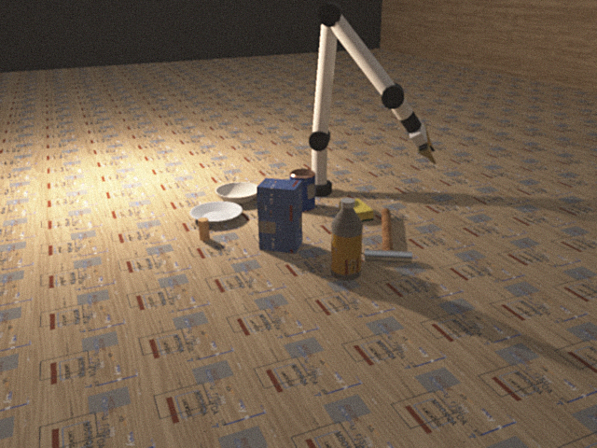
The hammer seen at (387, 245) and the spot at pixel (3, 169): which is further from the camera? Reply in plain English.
I think the spot at pixel (3, 169).
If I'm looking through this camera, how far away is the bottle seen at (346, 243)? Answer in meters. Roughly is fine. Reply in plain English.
The bottle seen at (346, 243) sits about 1.2 meters away.
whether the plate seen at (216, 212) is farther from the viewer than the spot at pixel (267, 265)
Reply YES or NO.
YES.
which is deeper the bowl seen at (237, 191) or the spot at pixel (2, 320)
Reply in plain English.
The more distant is the bowl seen at (237, 191).
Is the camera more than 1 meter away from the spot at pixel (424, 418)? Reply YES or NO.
NO.
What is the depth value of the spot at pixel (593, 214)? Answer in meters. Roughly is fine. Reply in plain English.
About 1.6 meters from the camera.
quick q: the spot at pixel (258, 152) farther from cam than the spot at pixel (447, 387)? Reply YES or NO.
YES.
